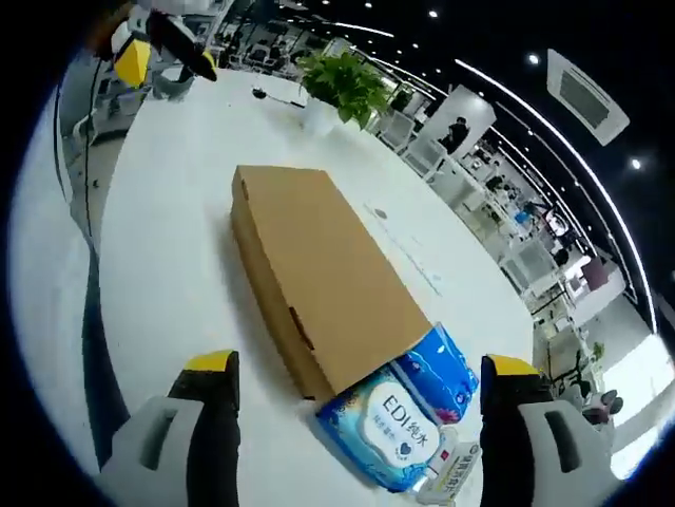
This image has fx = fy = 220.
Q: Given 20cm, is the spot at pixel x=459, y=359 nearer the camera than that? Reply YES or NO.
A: NO
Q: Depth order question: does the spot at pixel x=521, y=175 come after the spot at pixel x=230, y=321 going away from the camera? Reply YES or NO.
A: YES
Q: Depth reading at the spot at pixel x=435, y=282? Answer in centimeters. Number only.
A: 49.4
